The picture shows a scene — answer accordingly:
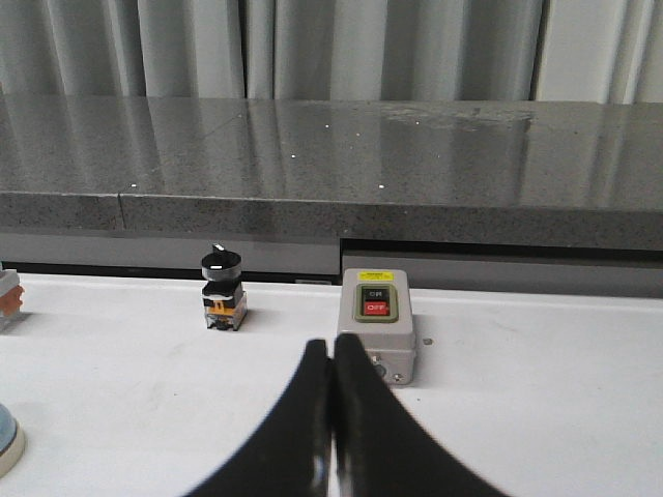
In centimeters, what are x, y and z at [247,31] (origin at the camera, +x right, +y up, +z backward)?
(-16.4, 41.4, -103.6)

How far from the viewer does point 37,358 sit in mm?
425

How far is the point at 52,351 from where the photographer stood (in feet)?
1.424

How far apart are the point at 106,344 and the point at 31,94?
865mm

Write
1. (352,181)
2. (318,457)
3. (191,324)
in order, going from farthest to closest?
(352,181) > (191,324) > (318,457)

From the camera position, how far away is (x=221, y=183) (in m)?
0.544

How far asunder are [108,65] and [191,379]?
3.056 ft

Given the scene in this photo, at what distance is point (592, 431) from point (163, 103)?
0.922m

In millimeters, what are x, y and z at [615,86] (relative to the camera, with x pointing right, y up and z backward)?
(552, 288, -988)

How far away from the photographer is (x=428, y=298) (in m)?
0.509

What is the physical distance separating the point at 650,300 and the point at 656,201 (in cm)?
9.8

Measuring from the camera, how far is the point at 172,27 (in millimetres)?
1061

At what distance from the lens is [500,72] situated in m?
1.036

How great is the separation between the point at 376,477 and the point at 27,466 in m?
0.347

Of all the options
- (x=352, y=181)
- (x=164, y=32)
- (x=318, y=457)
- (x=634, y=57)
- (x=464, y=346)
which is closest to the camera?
(x=318, y=457)

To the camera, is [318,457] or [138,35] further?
[138,35]

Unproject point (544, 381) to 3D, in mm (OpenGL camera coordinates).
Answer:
(167, -112, -397)

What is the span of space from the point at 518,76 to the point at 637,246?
63.9cm

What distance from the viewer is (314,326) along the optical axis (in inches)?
18.35

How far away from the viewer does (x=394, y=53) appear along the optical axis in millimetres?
1051

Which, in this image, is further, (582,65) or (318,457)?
(582,65)

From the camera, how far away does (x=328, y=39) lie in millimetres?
1073

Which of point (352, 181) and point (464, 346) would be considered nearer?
point (464, 346)
